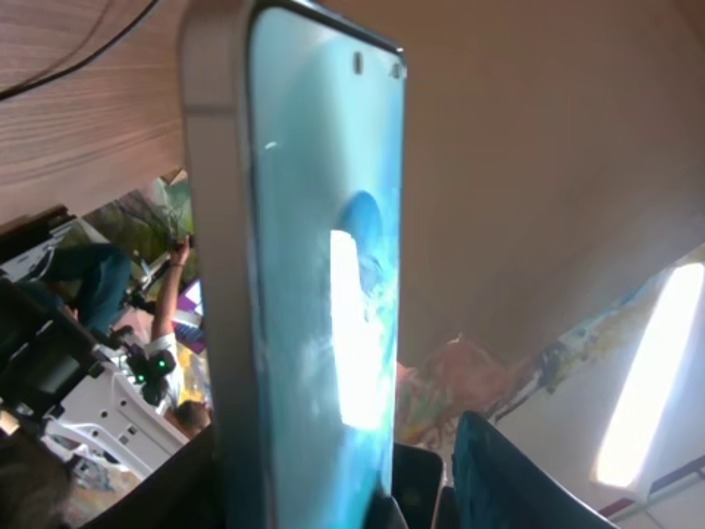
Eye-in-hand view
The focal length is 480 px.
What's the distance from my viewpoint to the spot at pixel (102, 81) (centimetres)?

Approx. 39.6 cm

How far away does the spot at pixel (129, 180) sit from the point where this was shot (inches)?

Approx. 27.8 in

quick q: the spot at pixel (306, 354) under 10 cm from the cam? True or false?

True

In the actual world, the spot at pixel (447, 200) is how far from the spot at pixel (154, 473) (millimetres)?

Approx. 869 mm

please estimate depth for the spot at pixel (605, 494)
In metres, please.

Approx. 2.763 m

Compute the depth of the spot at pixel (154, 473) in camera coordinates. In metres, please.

Approx. 0.066 m

